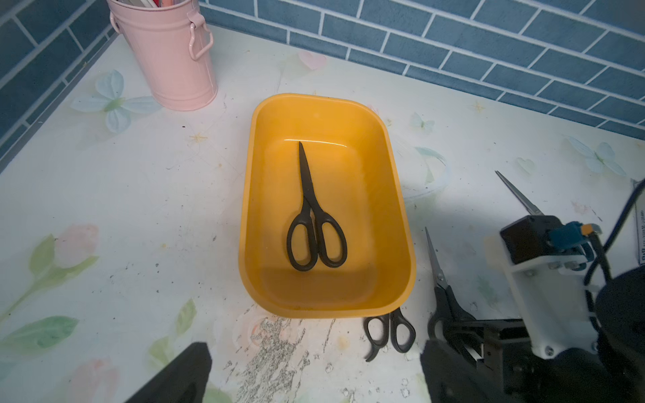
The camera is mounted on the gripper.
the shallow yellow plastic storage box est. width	16.2 cm
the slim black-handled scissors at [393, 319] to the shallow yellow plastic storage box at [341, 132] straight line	23.7 cm
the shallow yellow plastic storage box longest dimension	24.3 cm
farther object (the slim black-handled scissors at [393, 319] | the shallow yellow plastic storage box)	The shallow yellow plastic storage box
